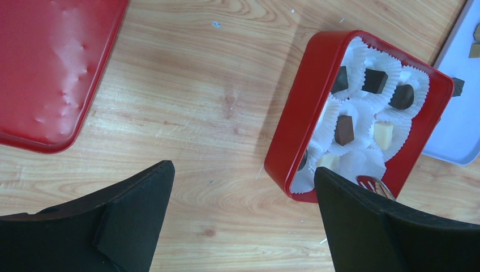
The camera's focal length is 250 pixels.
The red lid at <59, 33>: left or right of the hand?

left

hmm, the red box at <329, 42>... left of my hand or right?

right

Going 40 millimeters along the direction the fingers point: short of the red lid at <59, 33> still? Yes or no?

yes

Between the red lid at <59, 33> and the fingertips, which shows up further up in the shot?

the red lid at <59, 33>

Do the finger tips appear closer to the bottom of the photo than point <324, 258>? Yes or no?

no

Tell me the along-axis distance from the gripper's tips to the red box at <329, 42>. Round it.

14 centimeters

